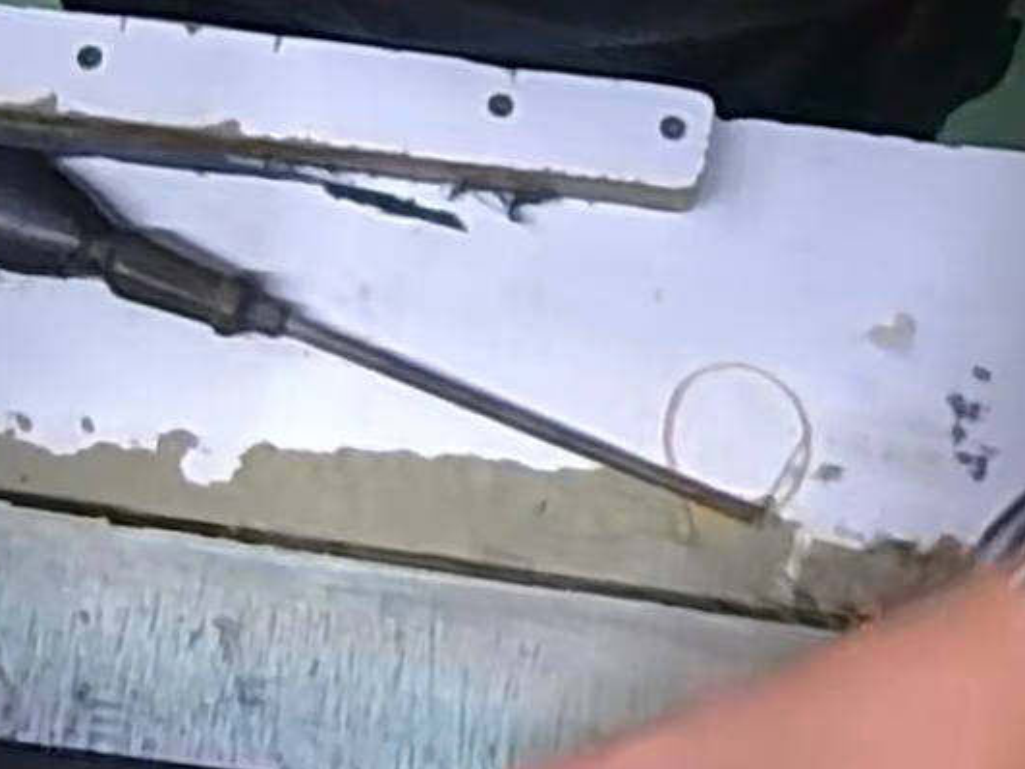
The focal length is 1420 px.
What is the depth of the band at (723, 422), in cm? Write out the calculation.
Edges: (662, 408), (816, 458)
True size ≈ 5.0 cm
Size in the image = √((816 − 662)² + (458 − 408)²) = 162 px
Depth = focal length × true size / size in the image = 1420 × 5.0 / 162 = 43.8 cm
